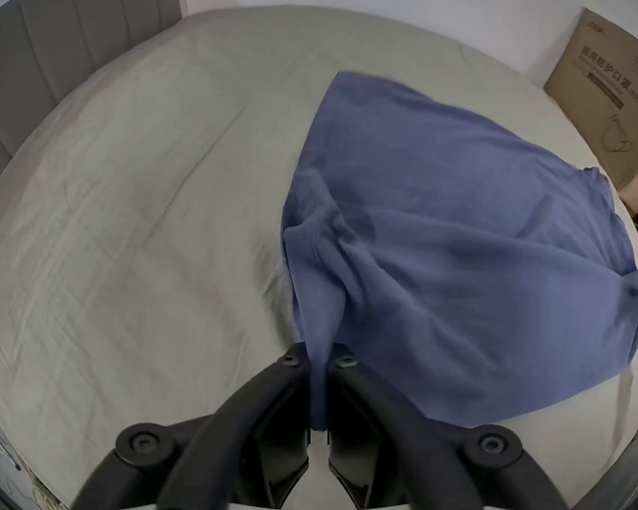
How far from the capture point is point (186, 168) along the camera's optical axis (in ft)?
0.595

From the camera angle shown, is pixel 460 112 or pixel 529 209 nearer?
pixel 529 209

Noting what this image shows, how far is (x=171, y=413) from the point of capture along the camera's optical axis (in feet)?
0.365

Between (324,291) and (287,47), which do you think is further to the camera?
(287,47)

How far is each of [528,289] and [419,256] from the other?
0.358ft

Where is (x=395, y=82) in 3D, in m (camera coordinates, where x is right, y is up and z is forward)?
(0.104, 0.232, 0.261)

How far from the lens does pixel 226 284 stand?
14.7 centimetres

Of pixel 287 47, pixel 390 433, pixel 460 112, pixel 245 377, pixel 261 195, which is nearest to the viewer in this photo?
pixel 390 433

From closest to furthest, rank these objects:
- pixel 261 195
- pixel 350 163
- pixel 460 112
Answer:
1. pixel 261 195
2. pixel 350 163
3. pixel 460 112

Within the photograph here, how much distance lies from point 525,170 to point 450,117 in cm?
11.9

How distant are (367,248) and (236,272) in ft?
0.291

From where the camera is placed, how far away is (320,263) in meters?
0.156

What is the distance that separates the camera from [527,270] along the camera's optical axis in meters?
0.158

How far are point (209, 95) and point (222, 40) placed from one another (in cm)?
25.3

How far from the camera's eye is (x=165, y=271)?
0.146m

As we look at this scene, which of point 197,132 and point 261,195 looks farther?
point 197,132

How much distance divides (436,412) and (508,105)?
525 mm

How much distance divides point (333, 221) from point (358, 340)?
0.082 m

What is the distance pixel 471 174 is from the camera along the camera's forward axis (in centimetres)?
20.5

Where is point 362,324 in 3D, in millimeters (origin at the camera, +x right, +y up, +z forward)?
(27, -44, 146)

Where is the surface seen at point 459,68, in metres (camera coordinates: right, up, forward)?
(0.304, 0.393, 0.354)

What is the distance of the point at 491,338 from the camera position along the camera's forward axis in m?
0.141

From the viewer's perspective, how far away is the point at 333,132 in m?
0.211
